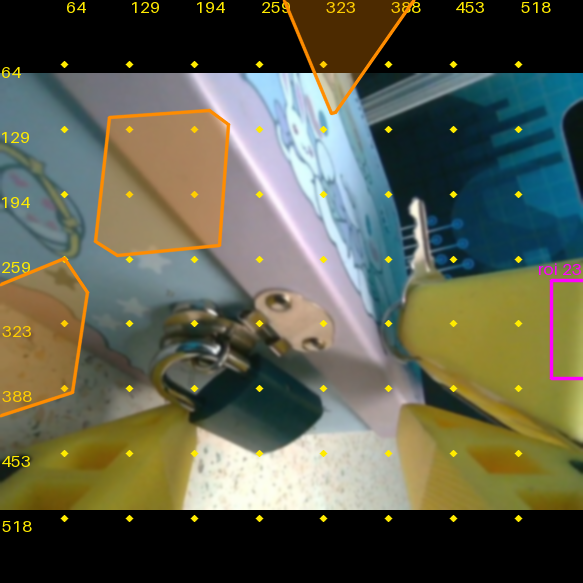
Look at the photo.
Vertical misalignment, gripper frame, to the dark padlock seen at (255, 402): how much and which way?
up 1.3 centimetres
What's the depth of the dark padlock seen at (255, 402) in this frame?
8.1 centimetres
